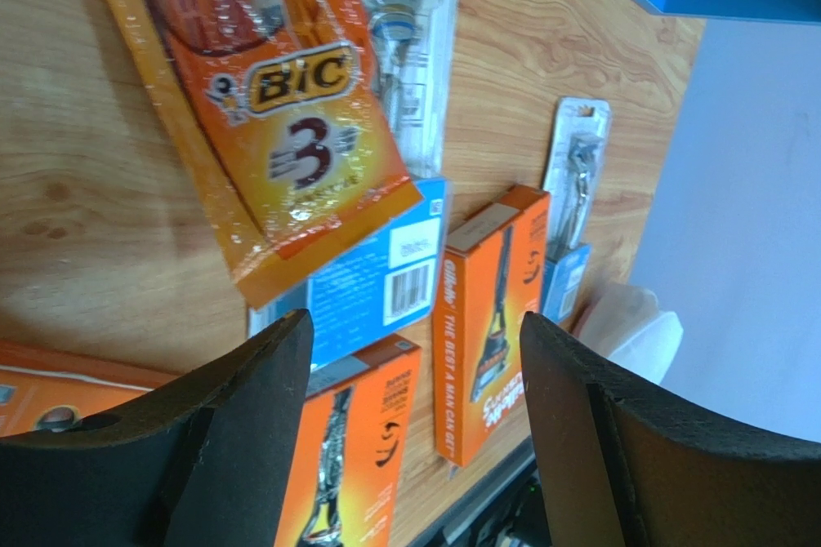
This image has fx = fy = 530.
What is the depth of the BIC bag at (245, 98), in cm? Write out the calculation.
Actual span ≈ 6.0 cm
Endpoints: (169, 134), (370, 41)
Apparent span = √((370 - 169)² + (134 - 41)²) = 221 px
Distance from the camera = focal length · actual span / apparent span = 530 · 6.0 / 221 = 14.4 cm
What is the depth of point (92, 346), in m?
0.158
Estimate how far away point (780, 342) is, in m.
0.673
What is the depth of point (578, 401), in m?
0.095
